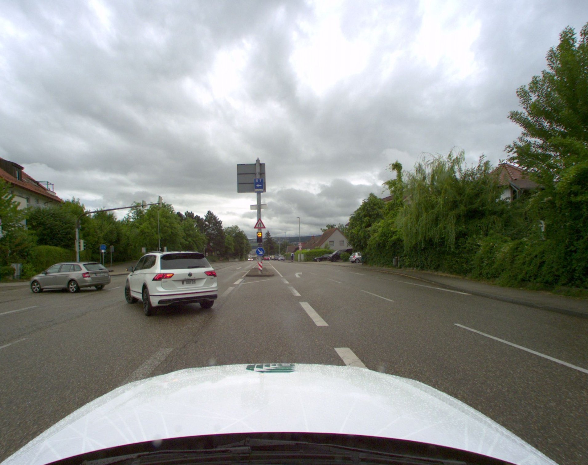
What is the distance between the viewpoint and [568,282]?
10338mm

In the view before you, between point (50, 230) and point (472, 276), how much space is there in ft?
121

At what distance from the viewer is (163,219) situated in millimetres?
44973

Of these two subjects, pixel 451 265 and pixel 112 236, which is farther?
pixel 112 236

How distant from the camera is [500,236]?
47.0 ft

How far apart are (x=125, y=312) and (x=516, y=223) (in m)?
19.1

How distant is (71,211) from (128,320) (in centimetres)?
3873

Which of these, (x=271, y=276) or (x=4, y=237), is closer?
(x=271, y=276)

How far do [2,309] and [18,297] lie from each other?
4.14 m

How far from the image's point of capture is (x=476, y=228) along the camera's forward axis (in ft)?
54.2

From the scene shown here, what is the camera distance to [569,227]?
1004 cm

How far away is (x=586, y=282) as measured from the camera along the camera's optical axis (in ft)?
31.8

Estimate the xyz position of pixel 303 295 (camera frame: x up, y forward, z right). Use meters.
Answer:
(-2.21, 10.52, 0.29)

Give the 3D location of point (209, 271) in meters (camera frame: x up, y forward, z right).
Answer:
(-0.98, 7.36, -2.18)

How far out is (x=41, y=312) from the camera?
26.4 feet

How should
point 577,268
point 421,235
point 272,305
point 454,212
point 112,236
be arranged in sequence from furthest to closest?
point 112,236 > point 421,235 > point 454,212 > point 577,268 > point 272,305

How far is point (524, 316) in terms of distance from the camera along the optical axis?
7230mm

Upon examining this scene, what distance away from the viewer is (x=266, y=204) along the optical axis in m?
21.1

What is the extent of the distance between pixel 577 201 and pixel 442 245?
993cm

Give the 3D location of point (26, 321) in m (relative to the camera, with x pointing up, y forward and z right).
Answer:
(-2.26, 6.99, -6.93)

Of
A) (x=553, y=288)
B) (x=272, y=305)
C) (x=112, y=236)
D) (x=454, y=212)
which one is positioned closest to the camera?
(x=272, y=305)

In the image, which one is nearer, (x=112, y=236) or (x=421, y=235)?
(x=421, y=235)

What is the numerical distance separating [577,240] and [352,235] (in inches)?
955
